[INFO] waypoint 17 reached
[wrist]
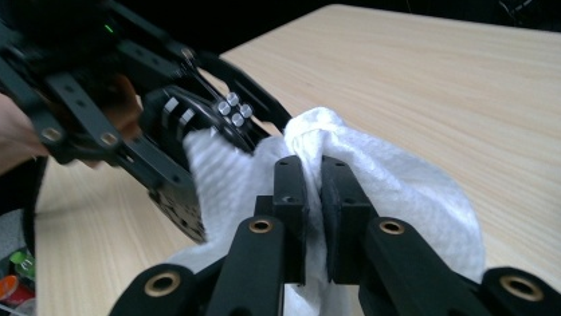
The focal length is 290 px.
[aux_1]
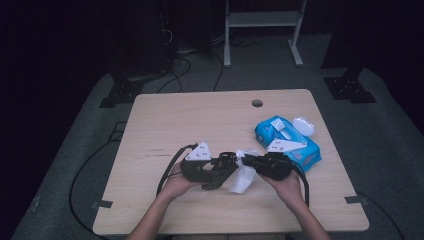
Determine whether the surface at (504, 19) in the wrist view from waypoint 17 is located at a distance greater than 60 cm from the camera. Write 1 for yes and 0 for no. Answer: 1
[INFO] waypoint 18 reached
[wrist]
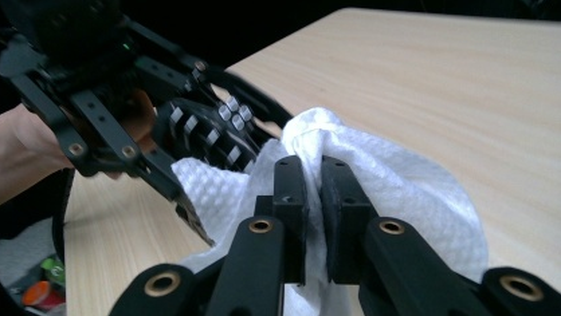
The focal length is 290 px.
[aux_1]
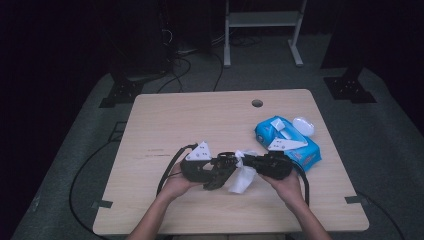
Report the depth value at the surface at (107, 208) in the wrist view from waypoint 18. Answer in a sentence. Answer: Measured from the camera, the surface at (107, 208) in the wrist view from waypoint 18 is 32.2 cm away.
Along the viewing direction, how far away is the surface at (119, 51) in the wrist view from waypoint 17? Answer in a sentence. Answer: By my estimate, the surface at (119, 51) in the wrist view from waypoint 17 is 15.9 cm from the camera.
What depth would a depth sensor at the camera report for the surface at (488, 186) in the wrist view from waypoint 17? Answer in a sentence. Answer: Seen from the camera, the surface at (488, 186) in the wrist view from waypoint 17 lies at a depth of 22.0 cm.
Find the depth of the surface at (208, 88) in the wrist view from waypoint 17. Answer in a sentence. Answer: The surface at (208, 88) in the wrist view from waypoint 17 is at a depth of 16.0 cm.
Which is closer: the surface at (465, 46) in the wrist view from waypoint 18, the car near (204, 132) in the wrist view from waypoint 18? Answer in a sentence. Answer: Of the surface at (465, 46) in the wrist view from waypoint 18 and the car near (204, 132) in the wrist view from waypoint 18, the lower depth value goes to the car near (204, 132) in the wrist view from waypoint 18.
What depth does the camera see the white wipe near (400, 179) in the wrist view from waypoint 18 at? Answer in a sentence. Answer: The white wipe near (400, 179) in the wrist view from waypoint 18 lies at roughly 10.8 cm from the camera.
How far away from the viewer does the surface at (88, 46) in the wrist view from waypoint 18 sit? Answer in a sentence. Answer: Measured from the camera, the surface at (88, 46) in the wrist view from waypoint 18 is 15.1 cm away.
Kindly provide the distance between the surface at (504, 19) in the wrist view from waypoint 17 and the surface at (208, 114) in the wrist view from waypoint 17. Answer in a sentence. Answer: The estimated distance from the surface at (208, 114) in the wrist view from waypoint 17 to the surface at (504, 19) in the wrist view from waypoint 17 is 169.2 cm.
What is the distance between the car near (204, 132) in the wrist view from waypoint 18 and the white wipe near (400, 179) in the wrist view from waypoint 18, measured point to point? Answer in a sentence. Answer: The distance from the car near (204, 132) in the wrist view from waypoint 18 to the white wipe near (400, 179) in the wrist view from waypoint 18 is 9.5 cm.
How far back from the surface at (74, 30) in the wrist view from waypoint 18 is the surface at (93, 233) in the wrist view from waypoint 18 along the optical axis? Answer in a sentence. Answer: Relative to the camera, the surface at (93, 233) in the wrist view from waypoint 18 is deeper than the surface at (74, 30) in the wrist view from waypoint 18 by 15.9 cm.
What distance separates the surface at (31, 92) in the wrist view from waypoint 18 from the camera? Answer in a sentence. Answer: The z-distance from the camera to the surface at (31, 92) in the wrist view from waypoint 18 is 14.0 cm.
